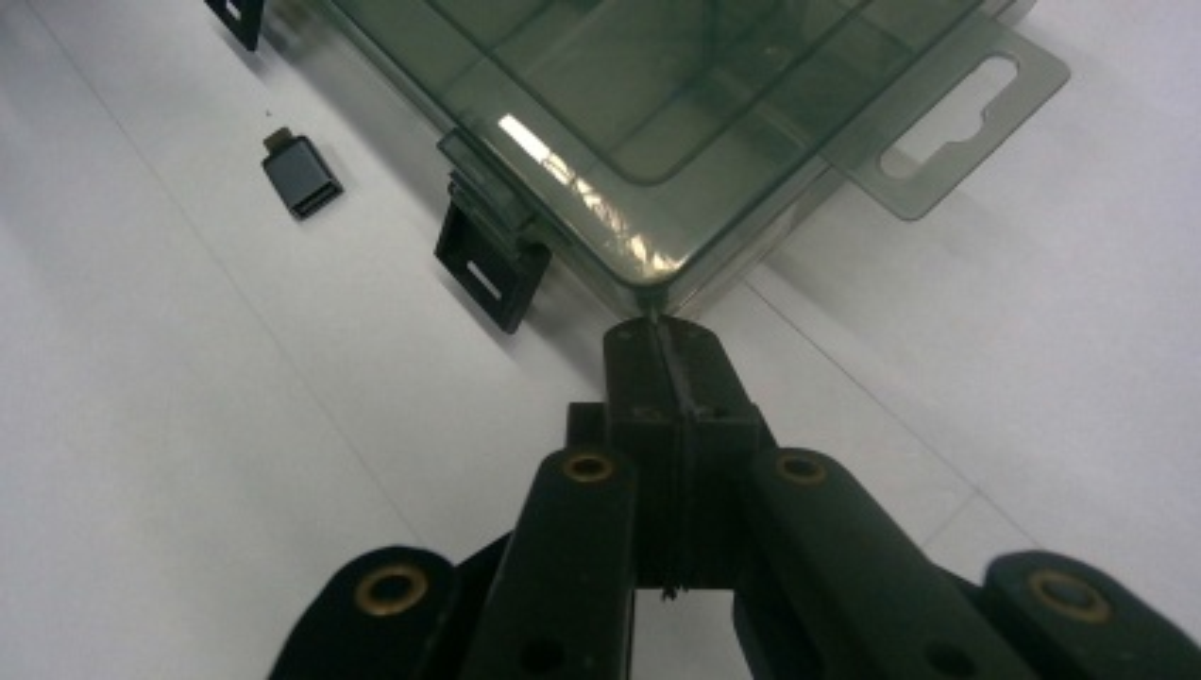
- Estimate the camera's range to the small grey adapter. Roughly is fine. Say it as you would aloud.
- Sixteen centimetres.
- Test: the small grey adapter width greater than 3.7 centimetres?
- No.
